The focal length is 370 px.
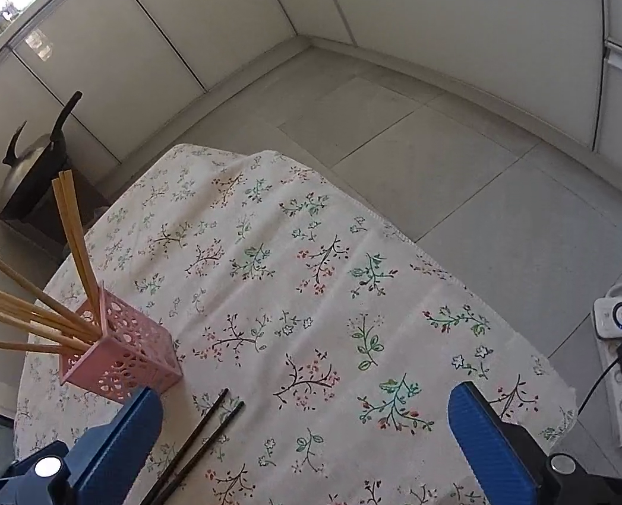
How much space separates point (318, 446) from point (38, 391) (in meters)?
0.476

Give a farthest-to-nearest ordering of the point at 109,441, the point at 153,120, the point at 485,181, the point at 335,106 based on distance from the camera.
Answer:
the point at 153,120 → the point at 335,106 → the point at 485,181 → the point at 109,441

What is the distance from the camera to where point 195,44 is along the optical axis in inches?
42.45

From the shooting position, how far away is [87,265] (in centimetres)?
28.5

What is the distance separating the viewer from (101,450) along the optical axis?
0.230ft

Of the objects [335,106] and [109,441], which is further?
[335,106]

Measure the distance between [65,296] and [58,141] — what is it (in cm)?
60.5

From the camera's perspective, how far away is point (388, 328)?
0.275 m

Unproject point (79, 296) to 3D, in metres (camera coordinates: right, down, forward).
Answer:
(-0.359, 0.060, 0.485)

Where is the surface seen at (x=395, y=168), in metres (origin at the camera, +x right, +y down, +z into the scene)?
(0.176, -0.180, 0.745)

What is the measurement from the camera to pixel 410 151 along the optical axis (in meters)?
0.755

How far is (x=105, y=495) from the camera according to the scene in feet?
0.209

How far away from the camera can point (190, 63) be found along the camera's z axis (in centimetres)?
111.5

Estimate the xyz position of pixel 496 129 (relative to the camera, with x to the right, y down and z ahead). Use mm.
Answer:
(403, -279, 696)

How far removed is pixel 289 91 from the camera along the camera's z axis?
1.138m

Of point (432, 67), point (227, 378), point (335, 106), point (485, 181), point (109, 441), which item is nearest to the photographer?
point (109, 441)

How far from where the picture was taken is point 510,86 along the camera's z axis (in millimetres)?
568

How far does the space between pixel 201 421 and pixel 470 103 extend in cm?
85.0

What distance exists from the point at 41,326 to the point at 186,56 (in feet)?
3.675

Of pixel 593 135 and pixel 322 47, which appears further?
pixel 322 47

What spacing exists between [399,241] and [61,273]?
0.583m

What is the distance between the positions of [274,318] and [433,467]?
186 mm

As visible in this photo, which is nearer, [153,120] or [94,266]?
[94,266]
